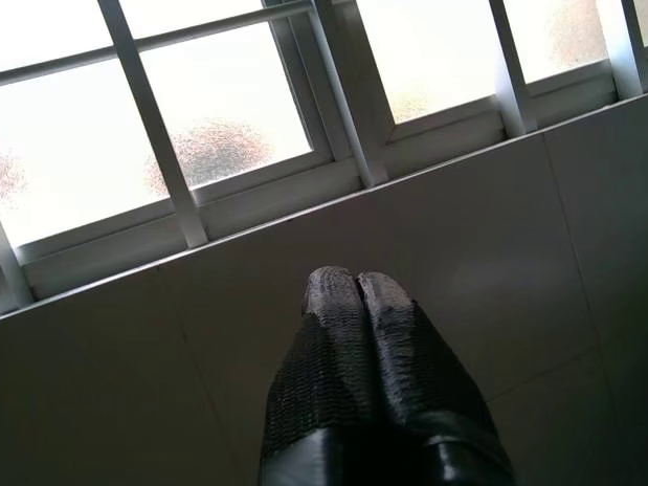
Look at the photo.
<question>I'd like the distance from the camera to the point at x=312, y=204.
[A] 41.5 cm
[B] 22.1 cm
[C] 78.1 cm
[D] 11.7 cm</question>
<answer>A</answer>
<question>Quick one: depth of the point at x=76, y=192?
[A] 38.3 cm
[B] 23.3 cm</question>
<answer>A</answer>
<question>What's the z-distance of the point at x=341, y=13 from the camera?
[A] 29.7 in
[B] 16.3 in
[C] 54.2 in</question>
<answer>B</answer>
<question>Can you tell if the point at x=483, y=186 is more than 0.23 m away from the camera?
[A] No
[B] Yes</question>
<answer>B</answer>
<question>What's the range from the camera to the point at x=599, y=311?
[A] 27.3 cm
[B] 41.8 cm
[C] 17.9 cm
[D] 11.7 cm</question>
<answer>B</answer>
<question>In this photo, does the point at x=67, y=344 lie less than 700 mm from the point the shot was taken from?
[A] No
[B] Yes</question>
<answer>B</answer>
